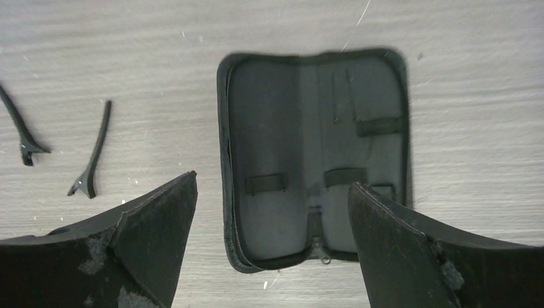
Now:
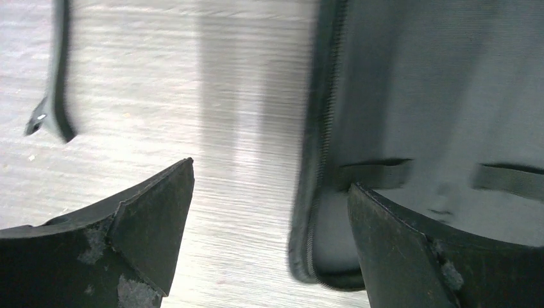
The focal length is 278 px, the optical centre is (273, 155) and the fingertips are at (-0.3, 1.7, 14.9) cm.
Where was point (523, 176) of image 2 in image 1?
[346, 174]
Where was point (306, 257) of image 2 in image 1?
[237, 245]
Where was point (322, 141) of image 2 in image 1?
[231, 163]
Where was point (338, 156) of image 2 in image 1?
[242, 172]
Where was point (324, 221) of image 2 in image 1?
[244, 216]
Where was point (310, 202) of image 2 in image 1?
[232, 202]
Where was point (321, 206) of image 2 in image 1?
[240, 204]
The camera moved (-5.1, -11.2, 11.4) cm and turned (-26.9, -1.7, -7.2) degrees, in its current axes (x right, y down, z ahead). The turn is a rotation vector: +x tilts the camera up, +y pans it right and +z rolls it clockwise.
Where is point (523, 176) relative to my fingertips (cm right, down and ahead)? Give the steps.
In image 1: (346, 174)
Lens distortion: small
Corrected for the turn = (346, 174) rotated by (26.9, 1.7, 7.2) degrees = (366, 48)
Disparity in x = 366 − 523 = -157 px
Pixels from centre = 366 − 273 = 93 px
Depth = (focal length × move right − pixels from centre × move ahead) / disparity = (278 × (-5.1) − 93 × 11.4) / (-157) = (-1417.8 − 1060.2) / (-157) = -2478 / (-157) = 15.8 cm
Right of the camera ≈ 14.4 cm
Down from the camera ≈ 1.3 cm
From the fingertips = (right, down, depth) − fingertips = (14.4, 1.3, 15.8) − (-0.3, 1.7, 14.9) = (14.7, -0.4, 0.9) cm
Between the fingers? no
